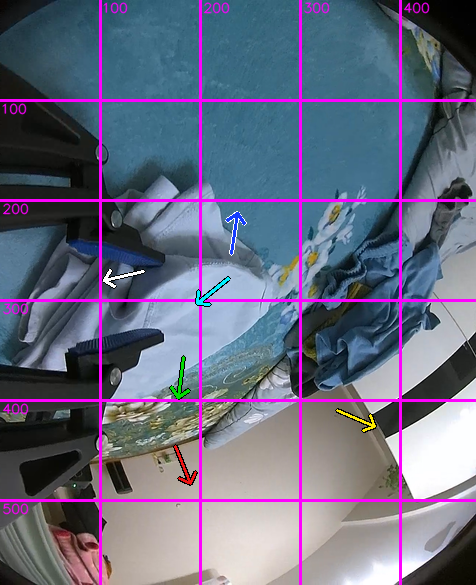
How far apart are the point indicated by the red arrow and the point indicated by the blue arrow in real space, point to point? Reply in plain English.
About 2.389 m, straight-line.
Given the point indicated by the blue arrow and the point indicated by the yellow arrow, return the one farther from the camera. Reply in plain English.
My answer is the point indicated by the yellow arrow.
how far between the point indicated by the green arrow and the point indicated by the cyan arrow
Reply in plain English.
Looks like 0.314 m.
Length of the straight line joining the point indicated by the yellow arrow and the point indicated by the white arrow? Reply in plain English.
Somewhere around 3.801 m.
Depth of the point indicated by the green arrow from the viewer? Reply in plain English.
0.405 m from the camera.
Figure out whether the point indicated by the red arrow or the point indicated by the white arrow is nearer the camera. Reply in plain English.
It's the point indicated by the white arrow.
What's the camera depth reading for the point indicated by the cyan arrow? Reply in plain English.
Its depth is about 0.164 m.
